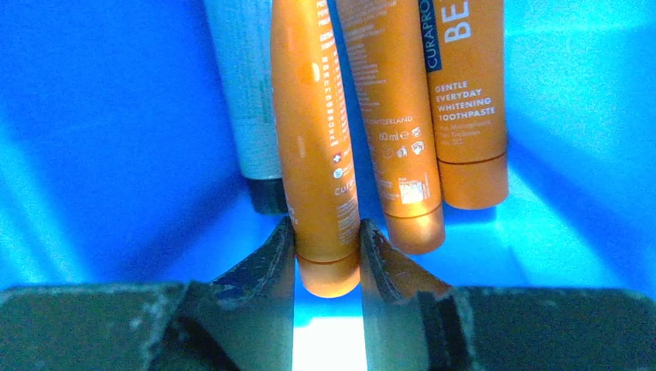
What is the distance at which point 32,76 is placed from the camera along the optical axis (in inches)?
3.10

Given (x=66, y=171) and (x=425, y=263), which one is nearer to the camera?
(x=66, y=171)

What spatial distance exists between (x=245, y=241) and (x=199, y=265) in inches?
1.41

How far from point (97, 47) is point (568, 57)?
13.0 centimetres

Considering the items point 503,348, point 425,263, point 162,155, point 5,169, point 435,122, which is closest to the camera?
point 503,348

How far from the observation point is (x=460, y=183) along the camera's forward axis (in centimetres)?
14.1

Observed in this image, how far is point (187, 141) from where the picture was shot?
0.429 ft

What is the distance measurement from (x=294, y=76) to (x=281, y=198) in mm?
71

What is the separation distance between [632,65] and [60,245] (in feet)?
0.442

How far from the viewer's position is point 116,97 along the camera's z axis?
0.330 feet

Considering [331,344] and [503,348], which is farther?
[331,344]

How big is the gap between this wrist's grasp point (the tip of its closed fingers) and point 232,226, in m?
0.046

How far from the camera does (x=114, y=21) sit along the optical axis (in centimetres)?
10.2

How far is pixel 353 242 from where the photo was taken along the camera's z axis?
12.8 centimetres

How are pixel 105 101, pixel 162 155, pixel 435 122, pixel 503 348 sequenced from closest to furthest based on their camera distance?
pixel 503 348 < pixel 105 101 < pixel 162 155 < pixel 435 122

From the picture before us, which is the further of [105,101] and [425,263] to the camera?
[425,263]

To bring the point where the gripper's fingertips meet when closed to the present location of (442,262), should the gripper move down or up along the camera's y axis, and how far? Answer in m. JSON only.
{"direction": "down", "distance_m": 0.020}

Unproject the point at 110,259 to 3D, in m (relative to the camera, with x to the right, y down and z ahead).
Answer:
(-0.063, 0.021, 0.095)

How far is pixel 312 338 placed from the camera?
0.512 ft

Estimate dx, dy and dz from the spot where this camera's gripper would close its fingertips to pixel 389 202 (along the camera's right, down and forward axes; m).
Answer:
(0.027, -0.010, 0.002)

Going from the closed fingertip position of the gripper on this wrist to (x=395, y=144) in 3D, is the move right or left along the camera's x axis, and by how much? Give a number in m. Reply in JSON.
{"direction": "right", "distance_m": 0.027}

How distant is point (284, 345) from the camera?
0.088 meters

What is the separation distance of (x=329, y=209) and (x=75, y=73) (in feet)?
0.274

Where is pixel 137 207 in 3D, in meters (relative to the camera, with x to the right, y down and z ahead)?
(-0.062, 0.007, 0.105)

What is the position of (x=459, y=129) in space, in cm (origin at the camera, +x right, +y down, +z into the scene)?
(5.2, -2.3, 13.2)

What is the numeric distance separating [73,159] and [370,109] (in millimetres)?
101

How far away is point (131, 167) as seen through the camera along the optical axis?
0.342 ft
